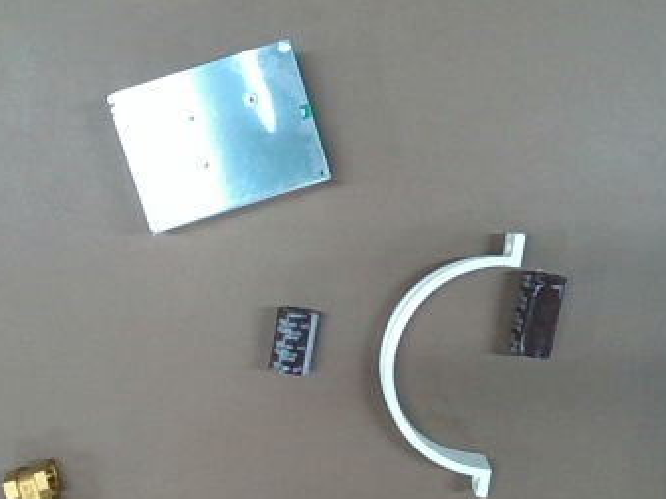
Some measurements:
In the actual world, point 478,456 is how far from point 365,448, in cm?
About 8.7 cm
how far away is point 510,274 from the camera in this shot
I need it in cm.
About 58.7 cm
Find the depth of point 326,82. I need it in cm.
About 56.5 cm
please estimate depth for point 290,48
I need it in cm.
About 52.5 cm
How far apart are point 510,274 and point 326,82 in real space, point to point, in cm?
About 19.8 cm
